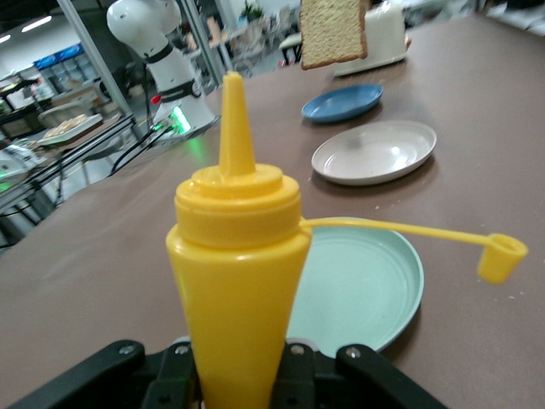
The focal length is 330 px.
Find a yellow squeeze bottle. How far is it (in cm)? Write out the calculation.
Location: (237, 243)
Edge pixels: (171, 230), (305, 258)
Size in the image = sqrt((305 - 171)^2 + (258 - 230)^2) = 137 px
True size ≈ 3.9 cm
Distance from the camera = focal length * true size / size in the image = 330 * 3.9 / 137 = 9.4 cm
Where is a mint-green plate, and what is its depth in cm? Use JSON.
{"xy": [360, 290], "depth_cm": 33.2}
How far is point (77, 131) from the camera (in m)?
1.813
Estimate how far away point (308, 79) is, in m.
1.217
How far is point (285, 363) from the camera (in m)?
0.110
